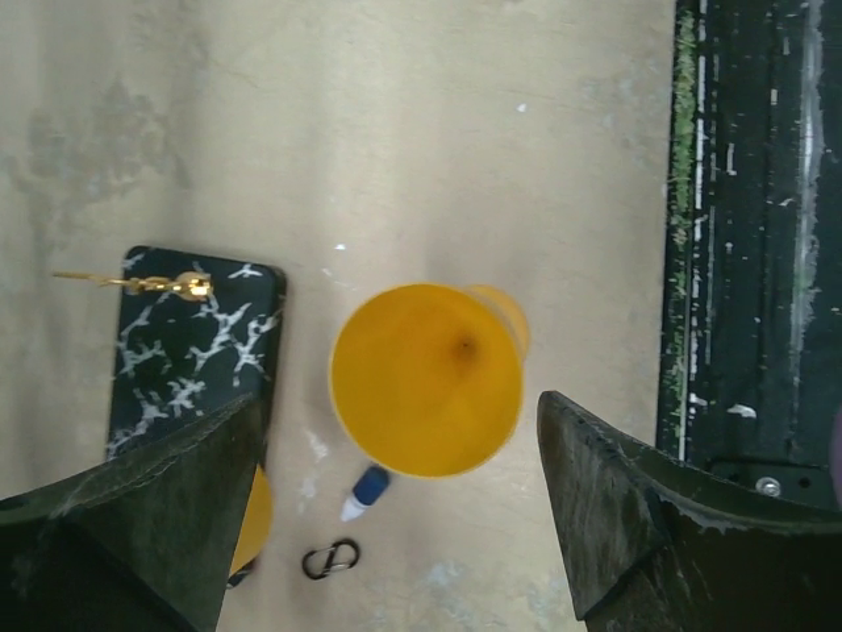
Prompt: Given a maximum fingertip travel of 200mm, is the black clip at <329, 561> out of reach of the gripper?
(A) Yes
(B) No
Response: A

Prompt: Is the straight-line separation between the small blue-capped bottle at <369, 490> and the gripper's fingertips more than 380mm?
(A) No
(B) Yes
Response: A

